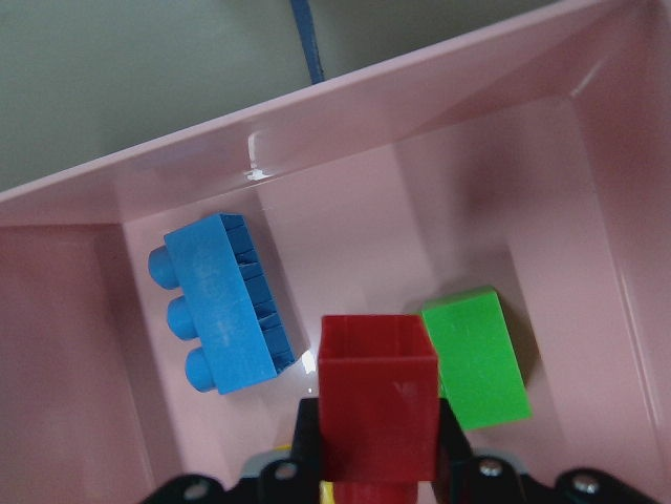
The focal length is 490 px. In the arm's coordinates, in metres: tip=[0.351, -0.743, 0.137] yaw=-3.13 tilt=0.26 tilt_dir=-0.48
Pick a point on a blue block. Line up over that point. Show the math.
Blue block: at (208, 257)
Where the gripper would land: (373, 427)
Gap right in the picture ≈ -0.105 m
Gap up in the picture ≈ 0.057 m
Picture right, in the arm's axes = (cos(yaw), sin(yaw)) = (cos(-3.13), sin(-3.13)) = (-1.000, -0.012)
Picture up, in the arm's axes = (-sin(yaw), cos(yaw)) = (0.012, -1.000)
Move = gap right × picture right + gap up × picture up = -0.105 × (-1.000, -0.012) + 0.057 × (0.012, -1.000) = (0.106, -0.056) m
Goal = tip + move = (0.351, -0.743) + (0.106, -0.056) = (0.457, -0.799) m
Distance to move = √(0.106² + (-0.056)²) = 0.120 m
Lined up before moving (within 0.02 m)? 0.120 ≥ 0.02, so no
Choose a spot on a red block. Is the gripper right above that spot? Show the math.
Red block: at (379, 361)
Where the gripper would land: (373, 427)
Gap right in the picture ≈ 0.007 m
Gap up in the picture ≈ 0.028 m
Picture right, in the arm's axes = (cos(yaw), sin(yaw)) = (cos(-3.13), sin(-3.13)) = (-1.000, -0.012)
Picture up, in the arm's axes = (-sin(yaw), cos(yaw)) = (0.012, -1.000)
Move = gap right × picture right + gap up × picture up = 0.007 × (-1.000, -0.012) + 0.028 × (0.012, -1.000) = (-0.007, -0.028) m
Goal = tip + move = (0.351, -0.743) + (-0.007, -0.028) = (0.344, -0.771) m
Distance to move = √((-0.007)² + (-0.028)²) = 0.029 m
Lined up (within 0.02 m)? 0.029 ≥ 0.02, so no
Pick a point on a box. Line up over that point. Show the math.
Box: at (497, 156)
Where the gripper would land: (373, 427)
Gap right in the picture ≈ 0.051 m
Gap up in the picture ≈ 0.108 m
Picture right, in the arm's axes = (cos(yaw), sin(yaw)) = (cos(-3.13), sin(-3.13)) = (-1.000, -0.012)
Picture up, in the arm's axes = (-sin(yaw), cos(yaw)) = (0.012, -1.000)
Move = gap right × picture right + gap up × picture up = 0.051 × (-1.000, -0.012) + 0.108 × (0.012, -1.000) = (-0.050, -0.109) m
Goal = tip + move = (0.351, -0.743) + (-0.050, -0.109) = (0.301, -0.852) m
Distance to move = √((-0.050)² + (-0.109)²) = 0.120 m
Lined up before moving (within 0.02 m)? 0.120 ≥ 0.02, so no
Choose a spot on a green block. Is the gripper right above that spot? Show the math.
Green block: at (480, 378)
Where the gripper would land: (373, 427)
Gap right in the picture ≈ 0.038 m
Gap up in the picture ≈ -0.005 m, ignoring height (the point only appears above the landing spot because of the viewpoint)
Picture right, in the arm's axes = (cos(yaw), sin(yaw)) = (cos(-3.13), sin(-3.13)) = (-1.000, -0.012)
Picture up, in the arm's axes = (-sin(yaw), cos(yaw)) = (0.012, -1.000)
Move = gap right × picture right + gap up × picture up = 0.038 × (-1.000, -0.012) + (-0.005) × (0.012, -1.000) = (-0.038, 0.005) m
Goal = tip + move = (0.351, -0.743) + (-0.038, 0.005) = (0.313, -0.738) m
Distance to move = √((-0.038)² + 0.005²) = 0.038 m
Lined up (within 0.02 m)? 0.038 ≥ 0.02, so no
